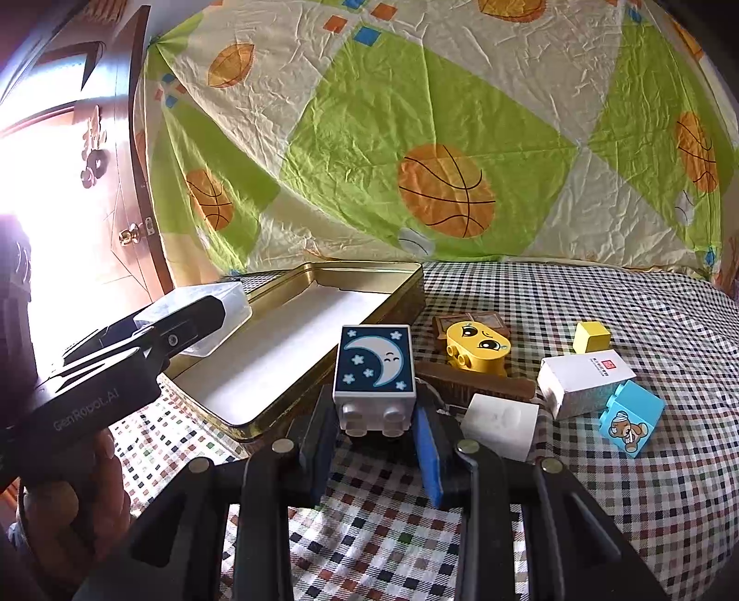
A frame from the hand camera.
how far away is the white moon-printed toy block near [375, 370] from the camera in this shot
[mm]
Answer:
109 millimetres
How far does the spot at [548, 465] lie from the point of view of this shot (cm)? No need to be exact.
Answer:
6 centimetres
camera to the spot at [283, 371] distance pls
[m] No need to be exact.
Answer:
0.26 metres
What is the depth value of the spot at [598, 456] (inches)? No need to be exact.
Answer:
5 inches
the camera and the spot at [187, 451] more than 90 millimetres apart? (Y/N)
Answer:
Y
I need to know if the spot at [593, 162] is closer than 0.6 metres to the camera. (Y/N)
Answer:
Y
